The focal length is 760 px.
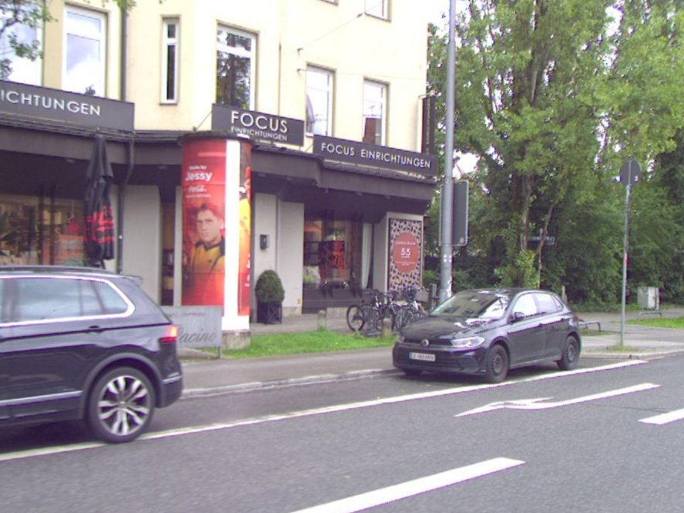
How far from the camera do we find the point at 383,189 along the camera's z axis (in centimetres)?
2499

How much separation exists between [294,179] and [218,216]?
7.84 m

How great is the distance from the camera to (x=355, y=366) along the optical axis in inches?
503

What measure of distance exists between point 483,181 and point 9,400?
33.6 meters

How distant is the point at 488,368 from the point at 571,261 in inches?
960

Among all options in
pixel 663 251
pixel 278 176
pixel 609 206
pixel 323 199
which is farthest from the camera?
pixel 663 251

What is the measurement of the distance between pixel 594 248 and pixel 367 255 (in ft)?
43.3

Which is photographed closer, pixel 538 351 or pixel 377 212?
pixel 538 351

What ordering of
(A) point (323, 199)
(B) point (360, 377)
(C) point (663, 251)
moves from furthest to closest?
(C) point (663, 251) > (A) point (323, 199) > (B) point (360, 377)

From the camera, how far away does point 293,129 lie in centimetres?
2086

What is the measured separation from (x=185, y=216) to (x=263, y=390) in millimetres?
5151

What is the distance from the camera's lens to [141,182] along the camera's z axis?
19.8m

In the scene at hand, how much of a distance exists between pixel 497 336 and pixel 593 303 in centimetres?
2591

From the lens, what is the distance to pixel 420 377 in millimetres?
12381

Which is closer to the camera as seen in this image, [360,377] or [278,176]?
[360,377]

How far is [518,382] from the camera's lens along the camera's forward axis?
11827 mm

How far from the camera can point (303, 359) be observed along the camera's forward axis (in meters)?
13.4

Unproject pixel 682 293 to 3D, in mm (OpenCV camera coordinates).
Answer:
(18252, 1967, 43904)

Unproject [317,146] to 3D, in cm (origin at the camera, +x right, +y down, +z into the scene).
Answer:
(-77, -317, 2322)

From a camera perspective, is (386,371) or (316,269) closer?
(386,371)

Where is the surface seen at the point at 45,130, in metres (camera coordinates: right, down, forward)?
(-6.85, -2.82, 17.07)

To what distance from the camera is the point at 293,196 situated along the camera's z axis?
2383 cm

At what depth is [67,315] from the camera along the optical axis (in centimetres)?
683
